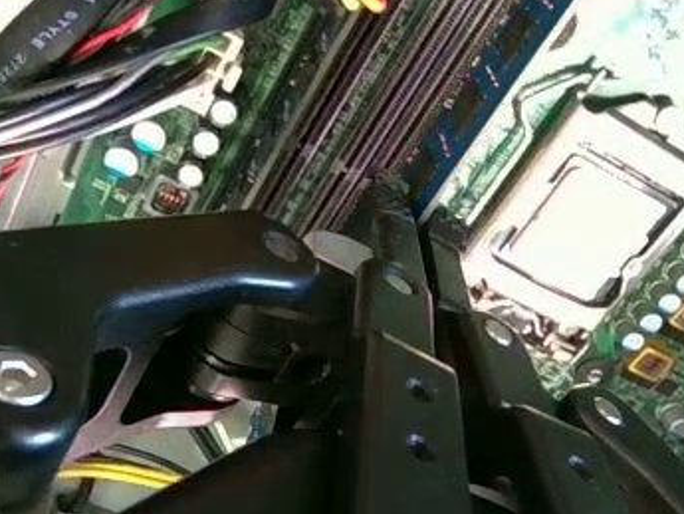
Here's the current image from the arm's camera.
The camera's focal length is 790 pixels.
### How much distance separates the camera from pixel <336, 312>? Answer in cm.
In this image, the depth of pixel <336, 312> is roughly 11.6 cm.

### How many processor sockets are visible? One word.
One

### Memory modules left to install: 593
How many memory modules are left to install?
There are 593 memory modules left to install.

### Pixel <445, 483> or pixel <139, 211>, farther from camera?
In this photo, of pixel <445, 483> and pixel <139, 211>, the more distant one is pixel <139, 211>.

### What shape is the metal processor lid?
The metal processor lid is roughly square.

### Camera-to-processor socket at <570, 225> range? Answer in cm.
The processor socket at <570, 225> has a depth from the camera of 20.1 cm.

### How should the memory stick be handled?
Hold it by its edges and avoid touching the chips or contacts.

